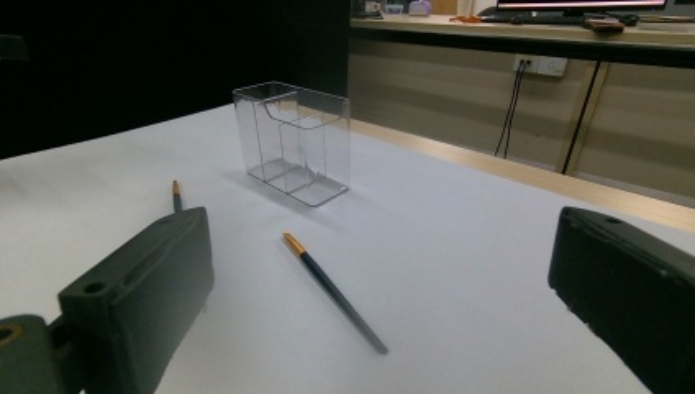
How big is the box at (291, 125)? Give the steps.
Actual size ≈ 13.0 cm
Edge pixels: (290, 86), (294, 198)
Size in the image = √((294 - 290)² + (198 - 86)²) = 112 px
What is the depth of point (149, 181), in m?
0.42
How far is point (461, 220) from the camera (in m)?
0.34
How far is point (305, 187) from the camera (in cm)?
36.1
